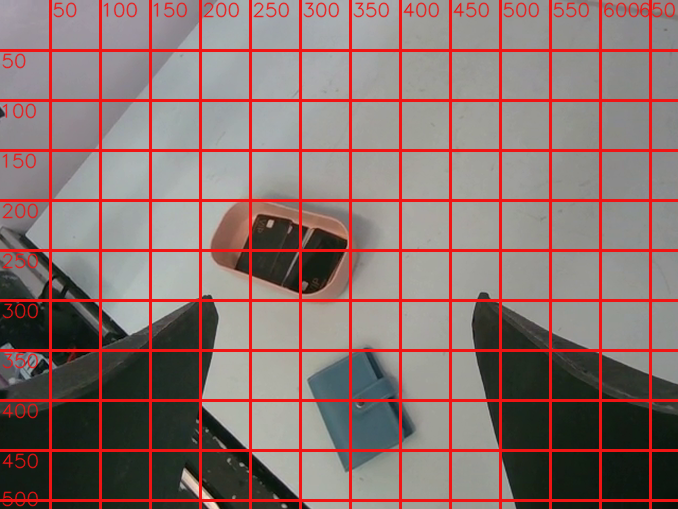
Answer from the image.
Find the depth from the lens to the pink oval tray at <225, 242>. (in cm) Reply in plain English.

The distance from the camera to the pink oval tray at <225, 242> comes out to 61.0 cm.

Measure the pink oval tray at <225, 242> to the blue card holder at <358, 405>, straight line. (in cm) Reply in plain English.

The vector from the pink oval tray at <225, 242> to the blue card holder at <358, 405> has a length of 28.0 cm.

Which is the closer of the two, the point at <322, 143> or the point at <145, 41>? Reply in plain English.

Looking at the point at <322, 143> and the point at <145, 41>, what sits nearer the lens is the point at <322, 143>.

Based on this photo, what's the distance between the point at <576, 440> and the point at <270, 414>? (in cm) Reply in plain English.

The real-world distance between the point at <576, 440> and the point at <270, 414> is approximately 48.0 cm.

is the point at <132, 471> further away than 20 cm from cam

No

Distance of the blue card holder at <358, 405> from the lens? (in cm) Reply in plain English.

The blue card holder at <358, 405> sits 47.1 cm from the camera.

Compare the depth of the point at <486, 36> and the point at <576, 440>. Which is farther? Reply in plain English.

Out of the point at <486, 36> and the point at <576, 440>, the one further from the camera is the point at <486, 36>.

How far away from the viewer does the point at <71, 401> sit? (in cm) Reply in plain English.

Along the camera's viewing axis, the point at <71, 401> is 7.1 cm out.

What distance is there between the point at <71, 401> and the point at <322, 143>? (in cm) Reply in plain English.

From the point at <71, 401> to the point at <322, 143> it is 61.0 cm.

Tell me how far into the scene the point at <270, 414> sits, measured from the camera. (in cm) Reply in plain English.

Judging by eye, the point at <270, 414> is 52.2 cm from the camera.

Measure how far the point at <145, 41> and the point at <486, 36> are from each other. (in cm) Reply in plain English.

Measured point to point, the point at <145, 41> and the point at <486, 36> are 63.1 cm apart.

